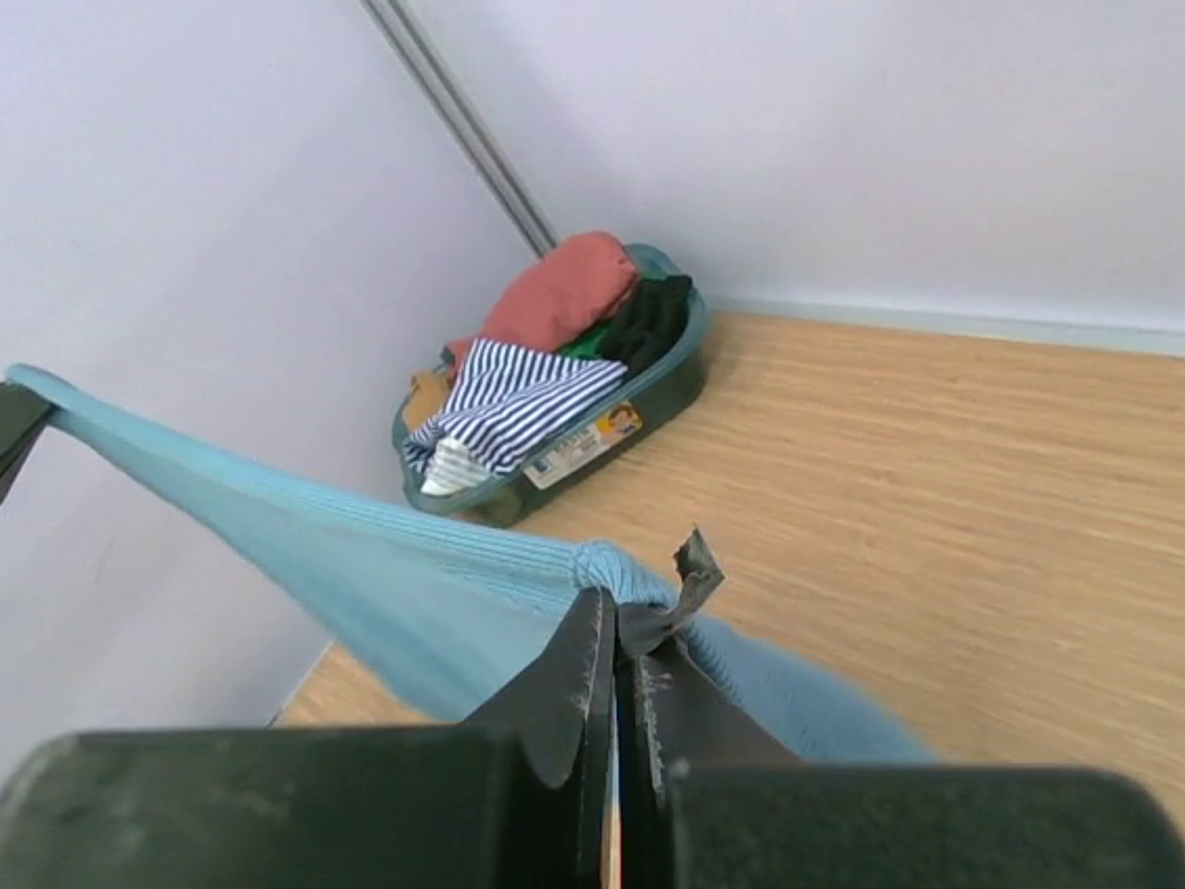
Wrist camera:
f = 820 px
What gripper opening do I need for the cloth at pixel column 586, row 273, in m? 0.089 m
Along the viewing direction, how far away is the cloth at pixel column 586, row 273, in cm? 86.3 cm
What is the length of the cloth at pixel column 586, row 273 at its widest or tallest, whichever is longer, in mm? 160 mm
